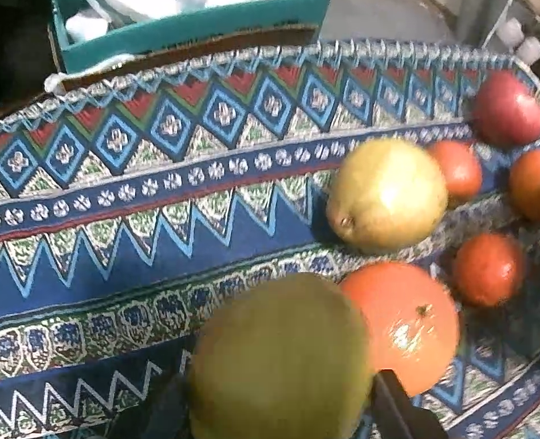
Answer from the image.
farther target (the spot at pixel (216, 418), the spot at pixel (462, 231)):
the spot at pixel (462, 231)
Euclidean the spot at pixel (196, 79)–the spot at pixel (129, 345):
18 cm
distance camera to the spot at pixel (126, 336):
16 cm
viewer distance to the spot at pixel (28, 89):
57 cm
